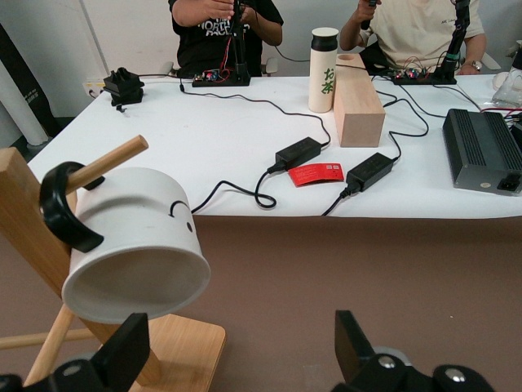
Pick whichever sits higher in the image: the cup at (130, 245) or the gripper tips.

the cup at (130, 245)

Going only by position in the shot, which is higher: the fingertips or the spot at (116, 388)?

the fingertips

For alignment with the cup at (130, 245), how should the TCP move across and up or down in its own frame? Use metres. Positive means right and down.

(-0.069, -0.033)

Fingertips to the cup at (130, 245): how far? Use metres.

0.081

